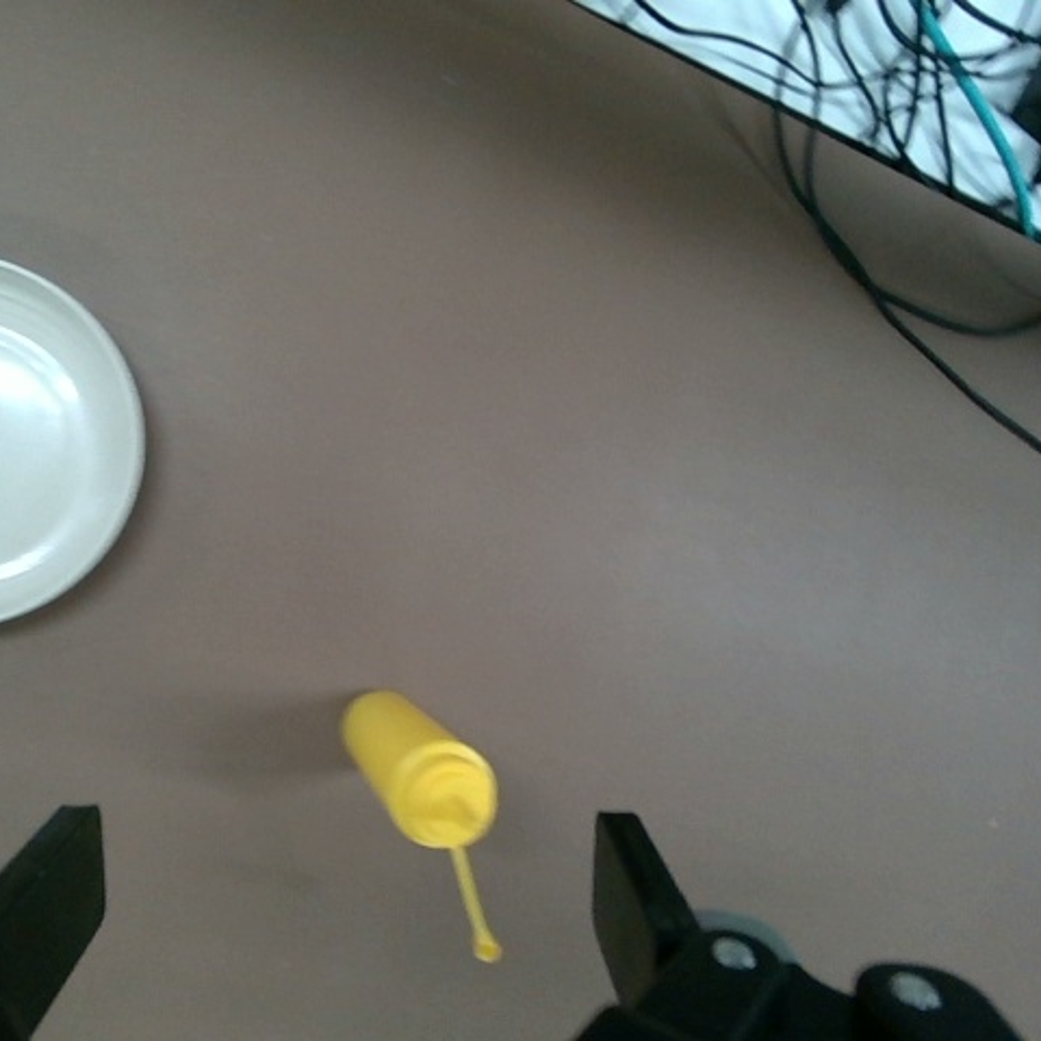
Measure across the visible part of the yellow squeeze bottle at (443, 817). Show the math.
Physical span ~ 4.3 cm
Edge pixels: (410, 838), (495, 785)
Span in the image = sqrt((495 - 410)**2 + (838 - 785)**2) = 100 px
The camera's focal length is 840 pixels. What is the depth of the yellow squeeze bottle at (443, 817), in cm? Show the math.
Depth = focal length * physical span / span in the image = 840 * 4.3 / 100 = 36.1 cm
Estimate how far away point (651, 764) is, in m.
0.55
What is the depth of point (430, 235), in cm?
52.0
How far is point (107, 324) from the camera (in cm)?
47.7
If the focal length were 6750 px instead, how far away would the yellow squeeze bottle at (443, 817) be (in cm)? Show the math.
Depth = focal length * physical span / span in the image = 6750 * 4.3 / 100 = 290.2 cm
